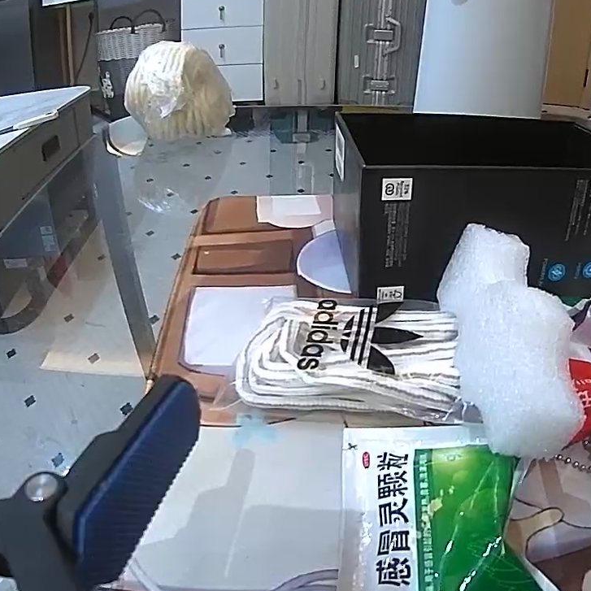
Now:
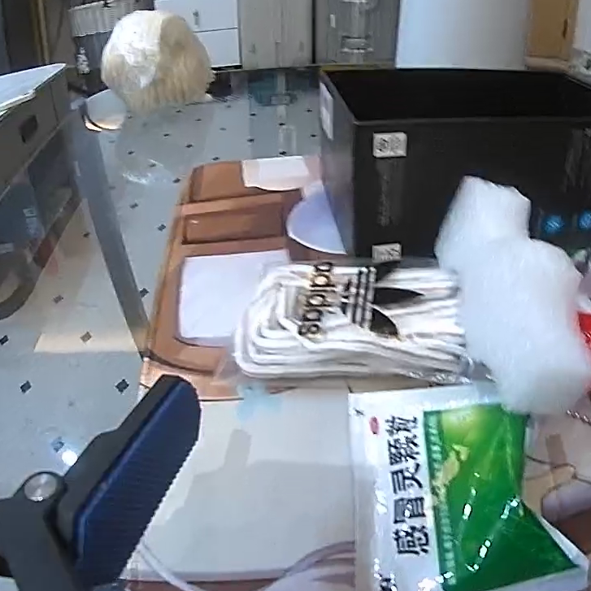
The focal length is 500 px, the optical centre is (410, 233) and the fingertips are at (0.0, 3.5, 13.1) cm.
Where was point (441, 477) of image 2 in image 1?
[427, 512]
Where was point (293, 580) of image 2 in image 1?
out of view
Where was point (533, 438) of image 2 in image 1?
[521, 481]
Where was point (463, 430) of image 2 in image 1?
[452, 469]
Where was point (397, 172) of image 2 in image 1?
[402, 216]
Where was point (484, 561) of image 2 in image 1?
out of view
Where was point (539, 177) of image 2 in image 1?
[543, 225]
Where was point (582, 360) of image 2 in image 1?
[570, 406]
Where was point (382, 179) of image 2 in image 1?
[388, 222]
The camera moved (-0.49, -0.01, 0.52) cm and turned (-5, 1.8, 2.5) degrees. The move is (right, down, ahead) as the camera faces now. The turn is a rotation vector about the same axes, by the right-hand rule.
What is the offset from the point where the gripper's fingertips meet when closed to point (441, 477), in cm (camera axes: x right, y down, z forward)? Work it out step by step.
In image 1: (427, 512)
Lens distortion: too large to triangulate
Depth ≈ 13.5 cm
Right of the camera ≈ 0.9 cm
Down from the camera ≈ 7.2 cm
From the fingertips = (right, down, depth) − fingertips = (0.9, 7.2, 13.5) − (0.0, 3.5, 13.1) = (0.9, 3.7, 0.4) cm
Would closing now pinch that exact spot? no
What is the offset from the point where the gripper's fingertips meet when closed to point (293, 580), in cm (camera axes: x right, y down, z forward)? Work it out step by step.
In image 1: out of view, so can't triangulate
Depth ≈ 11.2 cm
Right of the camera ≈ -3.3 cm
Down from the camera ≈ 9.7 cm
From the fingertips = (right, down, depth) − fingertips = (-3.3, 9.7, 11.2) − (0.0, 3.5, 13.1) = (-3.3, 6.2, -1.9) cm
Would closing now pinch that exact spot? no
